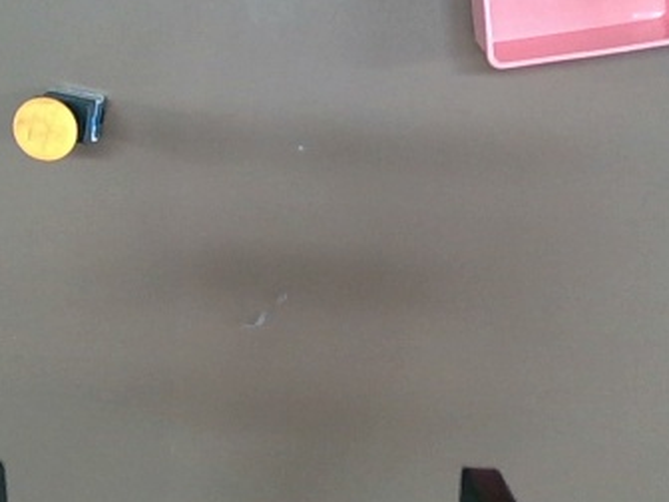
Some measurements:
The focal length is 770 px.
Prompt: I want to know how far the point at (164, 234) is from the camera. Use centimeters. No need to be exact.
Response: 56

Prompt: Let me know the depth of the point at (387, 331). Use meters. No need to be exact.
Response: 0.59

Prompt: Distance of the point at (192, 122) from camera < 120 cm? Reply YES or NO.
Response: YES.

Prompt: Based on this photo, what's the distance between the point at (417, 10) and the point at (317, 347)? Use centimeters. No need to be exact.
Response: 25

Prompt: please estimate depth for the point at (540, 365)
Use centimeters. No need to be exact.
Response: 60

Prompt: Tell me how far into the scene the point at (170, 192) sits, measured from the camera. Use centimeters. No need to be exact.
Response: 55

